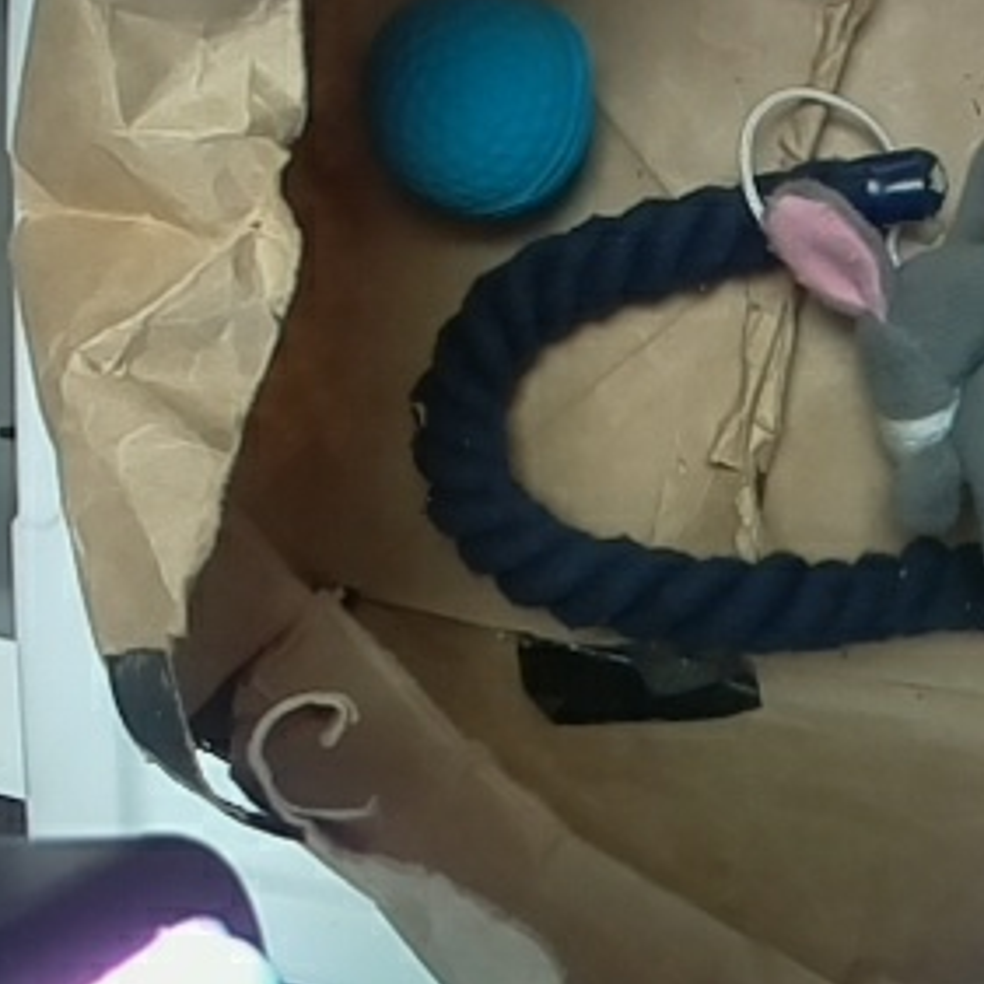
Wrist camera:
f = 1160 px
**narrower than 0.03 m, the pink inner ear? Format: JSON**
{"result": true}

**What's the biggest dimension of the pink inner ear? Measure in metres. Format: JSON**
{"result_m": 0.026}

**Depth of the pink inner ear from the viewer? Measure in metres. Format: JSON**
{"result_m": 0.191}

